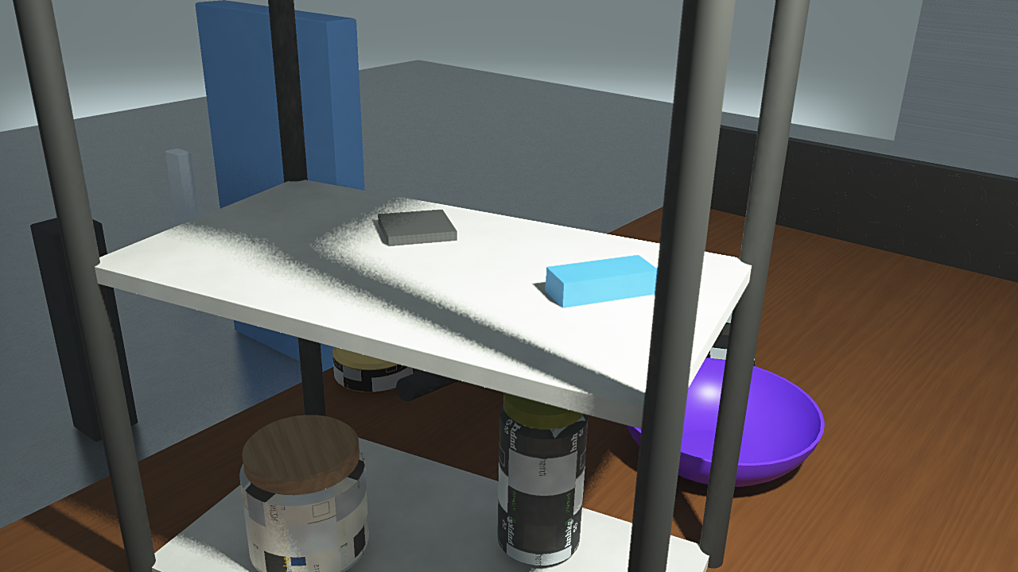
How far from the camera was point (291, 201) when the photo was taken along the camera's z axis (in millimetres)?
669

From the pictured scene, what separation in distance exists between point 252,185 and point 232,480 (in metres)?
1.663

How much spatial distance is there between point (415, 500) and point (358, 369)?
19.9 centimetres

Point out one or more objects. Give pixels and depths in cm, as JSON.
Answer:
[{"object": "tile", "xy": [417, 227], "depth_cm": 60.2}]

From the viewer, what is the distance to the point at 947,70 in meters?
3.571

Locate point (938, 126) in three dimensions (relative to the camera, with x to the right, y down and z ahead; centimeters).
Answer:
(181.0, -67.1, 365.7)

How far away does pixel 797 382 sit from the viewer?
0.936 meters

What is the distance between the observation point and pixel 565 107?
5.465m

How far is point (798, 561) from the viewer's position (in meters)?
0.682

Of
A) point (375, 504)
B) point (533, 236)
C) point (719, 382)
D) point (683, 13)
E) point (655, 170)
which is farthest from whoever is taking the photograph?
point (655, 170)

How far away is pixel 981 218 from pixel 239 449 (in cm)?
101.7

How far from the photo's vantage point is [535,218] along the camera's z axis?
11.678 feet

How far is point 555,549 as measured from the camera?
0.643 metres

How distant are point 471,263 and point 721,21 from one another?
275 mm

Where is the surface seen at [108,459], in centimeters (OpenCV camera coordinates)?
(-27.7, 12.0, 60.0)

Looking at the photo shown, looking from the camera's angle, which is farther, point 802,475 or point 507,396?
point 802,475

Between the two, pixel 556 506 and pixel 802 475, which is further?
pixel 802 475

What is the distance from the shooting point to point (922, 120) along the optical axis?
12.108 feet
